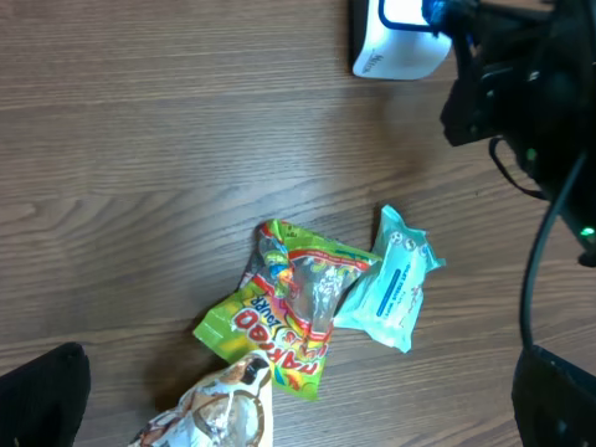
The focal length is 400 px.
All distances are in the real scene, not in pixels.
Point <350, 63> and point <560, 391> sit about 0.414m from each other.
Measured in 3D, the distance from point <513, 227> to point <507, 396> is 0.430m.
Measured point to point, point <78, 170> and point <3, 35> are 0.142m apart.
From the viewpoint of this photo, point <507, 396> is 0.089m away.
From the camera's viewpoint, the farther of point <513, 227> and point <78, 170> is point <513, 227>.
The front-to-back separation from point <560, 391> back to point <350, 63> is 0.361m.
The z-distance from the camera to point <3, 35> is 0.369m.
